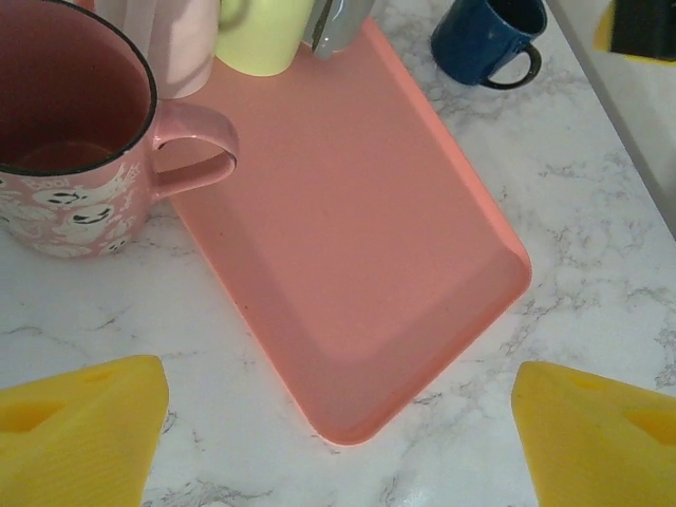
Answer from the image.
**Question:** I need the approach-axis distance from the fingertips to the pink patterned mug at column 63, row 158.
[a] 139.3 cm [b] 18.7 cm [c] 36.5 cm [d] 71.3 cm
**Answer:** [b] 18.7 cm

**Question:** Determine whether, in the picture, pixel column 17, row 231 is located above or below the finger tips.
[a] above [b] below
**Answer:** [a] above

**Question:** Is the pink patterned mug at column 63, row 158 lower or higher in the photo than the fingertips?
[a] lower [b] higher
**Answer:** [b] higher

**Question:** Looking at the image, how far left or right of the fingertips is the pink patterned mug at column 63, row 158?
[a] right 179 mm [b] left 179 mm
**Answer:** [b] left 179 mm

